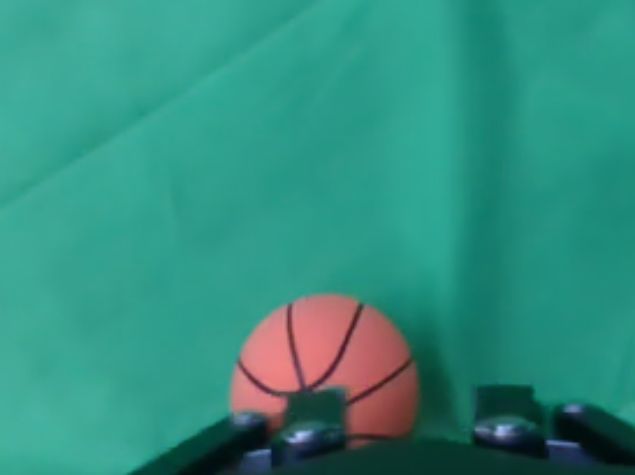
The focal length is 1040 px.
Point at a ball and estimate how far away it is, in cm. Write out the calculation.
Location: (323, 344)
Endpoints: (245, 345), (419, 384)
Apparent span = sqrt((419 - 245)^2 + (384 - 345)^2) = 178 px
Real span: about 5.5 cm
Depth = focal length * real span / apparent span = 1040 * 5.5 / 178 = 32.1 cm
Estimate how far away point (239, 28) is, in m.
0.369
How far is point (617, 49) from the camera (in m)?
0.357
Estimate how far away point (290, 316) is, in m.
0.326
